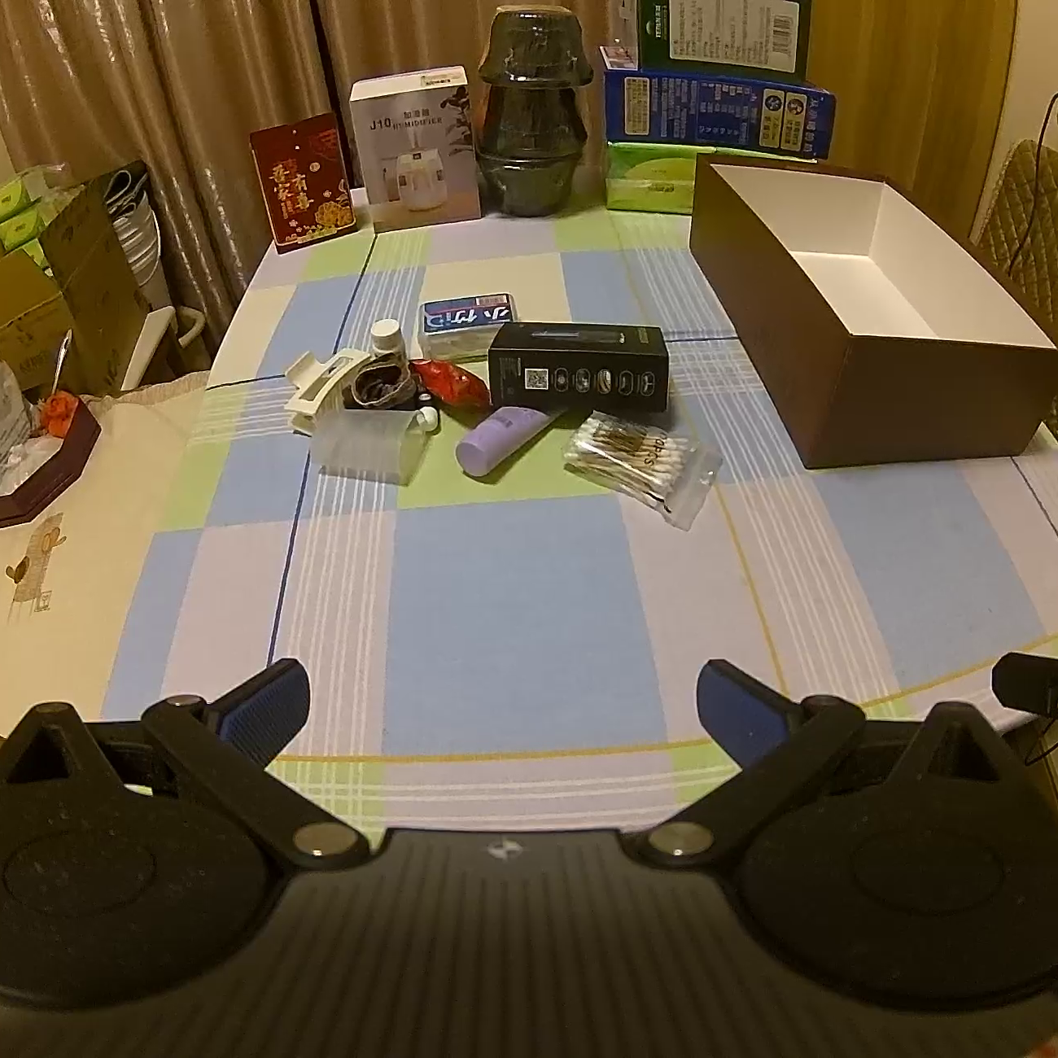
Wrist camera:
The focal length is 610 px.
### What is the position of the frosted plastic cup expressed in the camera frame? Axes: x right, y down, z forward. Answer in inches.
(-3.6, -2.0, 16.3)

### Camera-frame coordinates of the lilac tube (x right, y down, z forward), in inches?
(0.1, -2.5, 16.3)

